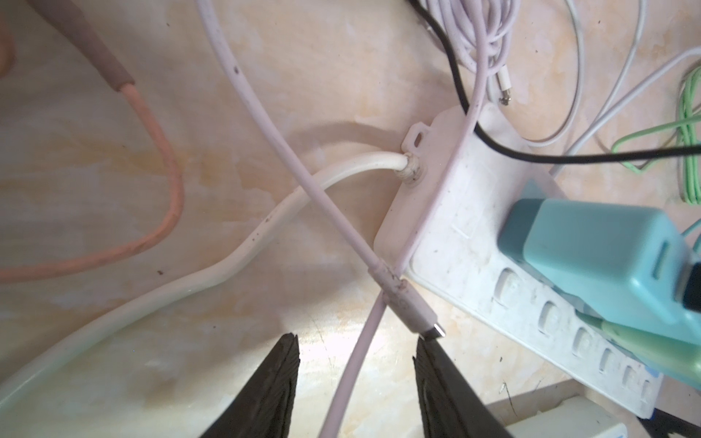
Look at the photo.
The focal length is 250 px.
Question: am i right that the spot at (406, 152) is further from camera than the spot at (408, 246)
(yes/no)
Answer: yes

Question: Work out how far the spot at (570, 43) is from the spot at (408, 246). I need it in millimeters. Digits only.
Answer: 193

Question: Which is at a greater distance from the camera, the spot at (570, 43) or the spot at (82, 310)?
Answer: spot at (570, 43)

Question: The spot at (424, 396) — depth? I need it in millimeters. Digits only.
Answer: 84

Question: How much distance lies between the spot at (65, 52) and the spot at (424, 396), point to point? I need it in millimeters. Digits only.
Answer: 149

